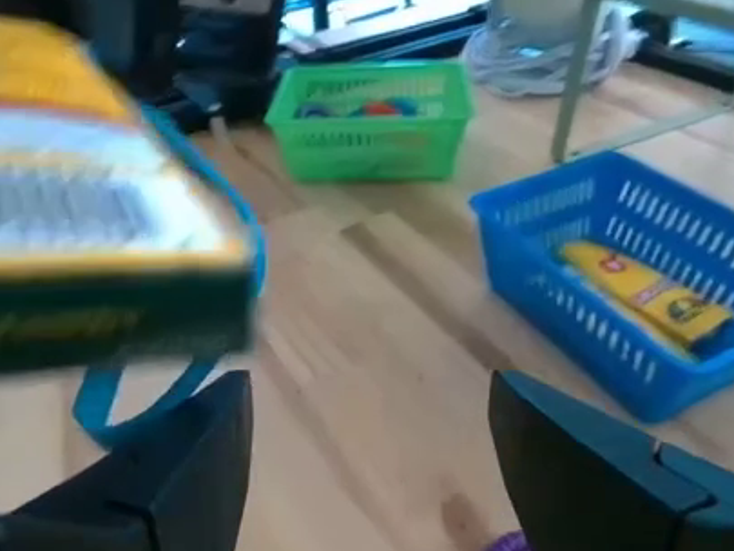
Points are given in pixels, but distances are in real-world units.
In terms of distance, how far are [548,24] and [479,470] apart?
43.3cm

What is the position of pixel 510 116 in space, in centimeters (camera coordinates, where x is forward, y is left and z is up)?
(55.5, -13.1, 14.6)

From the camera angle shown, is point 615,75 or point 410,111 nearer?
point 410,111

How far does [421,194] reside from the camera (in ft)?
1.49

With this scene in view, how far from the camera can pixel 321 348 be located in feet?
1.09

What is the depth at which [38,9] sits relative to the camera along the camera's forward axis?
6.15 inches

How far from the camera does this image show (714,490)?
6.5cm

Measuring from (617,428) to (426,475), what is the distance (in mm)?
199

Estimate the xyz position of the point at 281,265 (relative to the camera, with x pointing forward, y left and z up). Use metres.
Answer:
(0.394, 0.058, 0.007)

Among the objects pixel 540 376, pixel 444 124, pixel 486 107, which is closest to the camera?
pixel 540 376

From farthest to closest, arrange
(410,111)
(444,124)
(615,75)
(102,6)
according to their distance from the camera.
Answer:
(615,75) → (410,111) → (444,124) → (102,6)

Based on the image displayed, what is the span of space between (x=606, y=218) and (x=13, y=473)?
1.207 feet

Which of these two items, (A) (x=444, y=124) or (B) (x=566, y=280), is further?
(A) (x=444, y=124)

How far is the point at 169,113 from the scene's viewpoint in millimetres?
551

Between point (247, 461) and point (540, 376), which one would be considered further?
point (540, 376)

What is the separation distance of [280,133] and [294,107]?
7.2cm

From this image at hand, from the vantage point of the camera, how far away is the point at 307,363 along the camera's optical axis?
0.32 metres

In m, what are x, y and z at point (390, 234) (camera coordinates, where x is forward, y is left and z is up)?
(0.415, -0.016, 0.029)

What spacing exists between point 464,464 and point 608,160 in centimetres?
21.3

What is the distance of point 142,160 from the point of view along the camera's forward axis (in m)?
0.06

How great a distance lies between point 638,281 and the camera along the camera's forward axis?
337mm

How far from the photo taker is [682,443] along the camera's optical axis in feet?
0.91

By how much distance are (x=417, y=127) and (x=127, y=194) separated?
1.321 ft
